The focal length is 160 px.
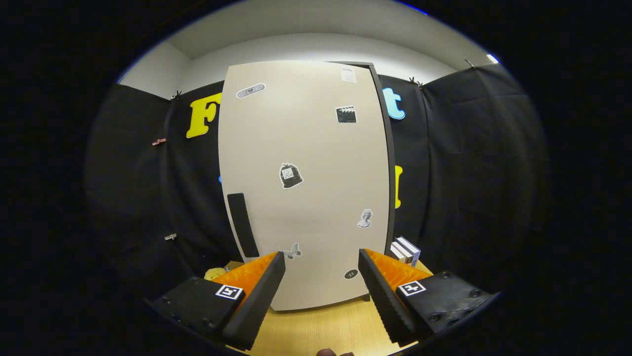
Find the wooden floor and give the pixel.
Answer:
(320, 326)

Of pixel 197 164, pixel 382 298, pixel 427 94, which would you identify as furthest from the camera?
pixel 197 164

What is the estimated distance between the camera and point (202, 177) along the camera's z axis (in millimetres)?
729

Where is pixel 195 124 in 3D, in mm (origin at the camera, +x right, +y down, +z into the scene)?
(-764, -418, 702)

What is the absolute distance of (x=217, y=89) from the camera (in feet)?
2.283

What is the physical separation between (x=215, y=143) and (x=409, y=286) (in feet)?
3.204

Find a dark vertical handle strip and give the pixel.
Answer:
(242, 225)

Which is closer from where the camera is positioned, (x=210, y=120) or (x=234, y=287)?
(x=234, y=287)

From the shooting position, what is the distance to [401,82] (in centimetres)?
54.2

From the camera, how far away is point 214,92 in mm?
695

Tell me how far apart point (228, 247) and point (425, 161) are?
114.4 cm

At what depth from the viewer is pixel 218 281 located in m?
0.074

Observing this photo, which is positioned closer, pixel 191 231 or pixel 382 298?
pixel 382 298

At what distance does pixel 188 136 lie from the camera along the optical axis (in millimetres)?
701

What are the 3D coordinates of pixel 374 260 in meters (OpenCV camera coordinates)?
(0.044, 0.071, 0.115)

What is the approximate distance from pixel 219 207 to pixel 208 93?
0.844 meters

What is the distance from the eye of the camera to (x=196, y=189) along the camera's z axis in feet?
2.350

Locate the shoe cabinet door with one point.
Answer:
(303,183)

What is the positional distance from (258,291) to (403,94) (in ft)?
2.733

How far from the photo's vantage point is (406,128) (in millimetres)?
577
